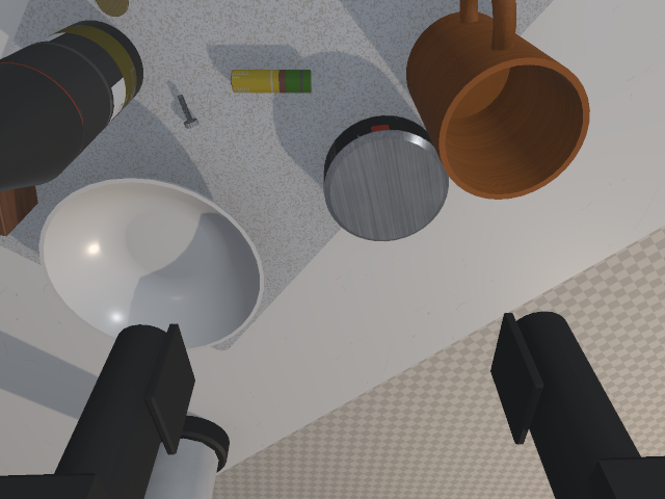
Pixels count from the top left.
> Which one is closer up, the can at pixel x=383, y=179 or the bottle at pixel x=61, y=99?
The bottle
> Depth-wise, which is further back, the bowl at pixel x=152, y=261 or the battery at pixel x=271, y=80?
The bowl
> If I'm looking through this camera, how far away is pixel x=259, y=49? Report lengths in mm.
311 millimetres
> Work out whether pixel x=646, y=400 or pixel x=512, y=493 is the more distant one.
Pixel x=512, y=493
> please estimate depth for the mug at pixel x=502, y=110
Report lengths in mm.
313 millimetres
